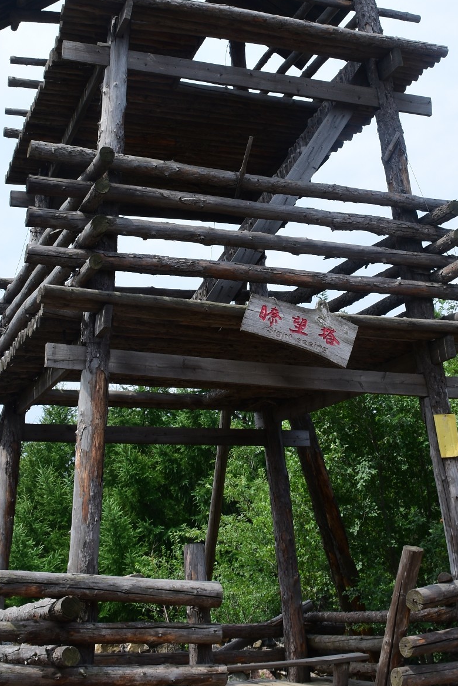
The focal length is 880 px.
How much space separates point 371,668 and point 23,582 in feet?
15.7

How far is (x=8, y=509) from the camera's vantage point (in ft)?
33.1

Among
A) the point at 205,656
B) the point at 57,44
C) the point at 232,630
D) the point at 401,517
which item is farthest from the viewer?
the point at 401,517

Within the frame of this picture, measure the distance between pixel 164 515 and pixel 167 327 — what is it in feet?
46.9

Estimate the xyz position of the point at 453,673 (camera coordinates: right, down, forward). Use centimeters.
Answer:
(176, 258, 719)

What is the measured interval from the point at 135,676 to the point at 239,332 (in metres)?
3.01

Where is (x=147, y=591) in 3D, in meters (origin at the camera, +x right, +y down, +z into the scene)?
(-0.57, 1.74, 6.40)

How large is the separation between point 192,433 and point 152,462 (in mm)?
11061

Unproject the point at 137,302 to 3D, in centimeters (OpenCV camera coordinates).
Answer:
(-72, -32, 687)

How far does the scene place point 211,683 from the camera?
20.9 ft

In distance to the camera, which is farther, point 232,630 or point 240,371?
point 232,630

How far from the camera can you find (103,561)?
748 inches

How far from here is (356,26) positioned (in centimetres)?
931

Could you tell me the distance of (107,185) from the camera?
272 inches

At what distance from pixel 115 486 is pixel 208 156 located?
12.0 metres

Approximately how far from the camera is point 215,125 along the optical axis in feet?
32.6

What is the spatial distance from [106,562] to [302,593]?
677 centimetres

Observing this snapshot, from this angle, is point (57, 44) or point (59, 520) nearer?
point (57, 44)

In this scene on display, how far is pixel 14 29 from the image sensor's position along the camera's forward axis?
36.5 feet

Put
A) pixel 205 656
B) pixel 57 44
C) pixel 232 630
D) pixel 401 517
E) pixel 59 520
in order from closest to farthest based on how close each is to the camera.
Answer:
pixel 205 656, pixel 57 44, pixel 232 630, pixel 401 517, pixel 59 520

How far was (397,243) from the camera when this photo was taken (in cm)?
848

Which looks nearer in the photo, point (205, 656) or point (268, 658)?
point (205, 656)

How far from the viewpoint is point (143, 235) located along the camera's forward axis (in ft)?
23.1
